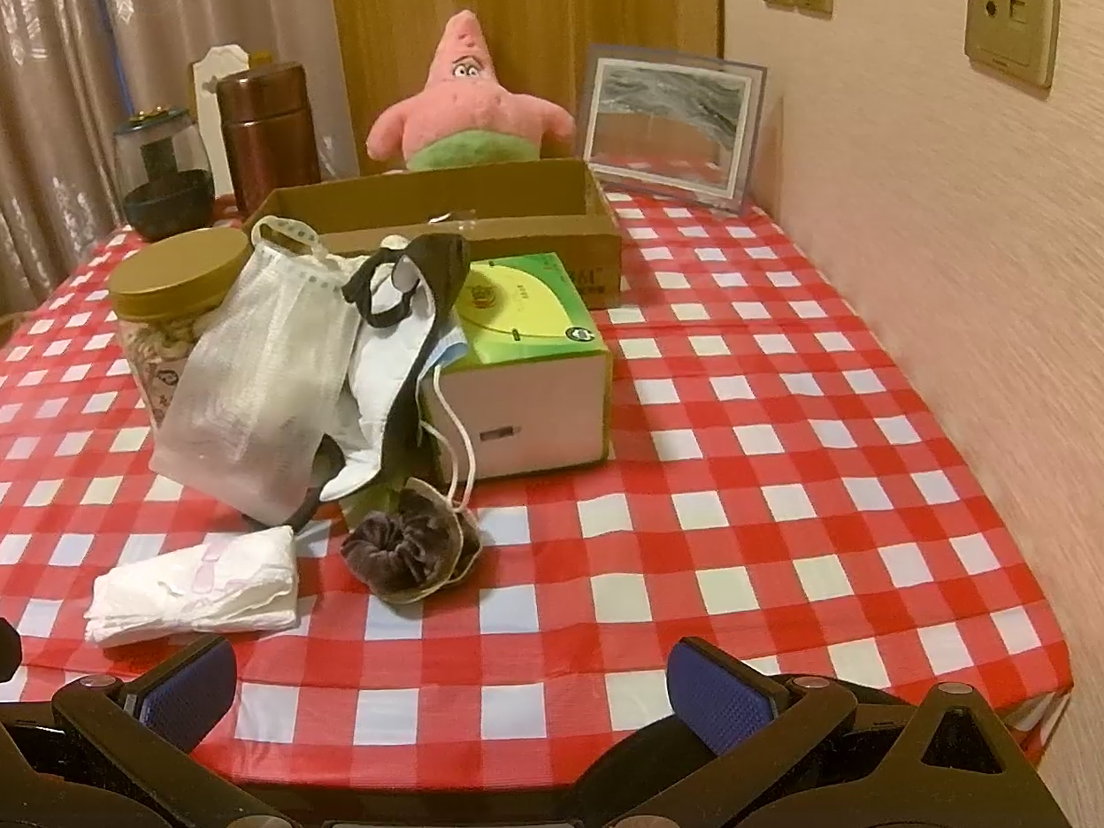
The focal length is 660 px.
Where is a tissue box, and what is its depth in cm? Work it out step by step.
Pixel: (530, 392)
Endpoints: (442, 375), (608, 352)
Span in pixels = √((608 − 442)² + (375 − 352)²) = 168 px
Physical span ≈ 8.4 cm
Distance from the camera = focal length × physical span ÷ span in pixels = 660 × 8.4 ÷ 168 = 33.0 cm
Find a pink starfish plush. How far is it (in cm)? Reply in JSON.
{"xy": [461, 120], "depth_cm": 65.1}
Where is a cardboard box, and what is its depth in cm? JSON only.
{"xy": [549, 203], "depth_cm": 65.1}
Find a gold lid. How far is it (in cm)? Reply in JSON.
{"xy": [180, 276], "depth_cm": 33.6}
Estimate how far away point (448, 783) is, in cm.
24.7
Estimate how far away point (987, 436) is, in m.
0.322
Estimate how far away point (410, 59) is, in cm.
73.2
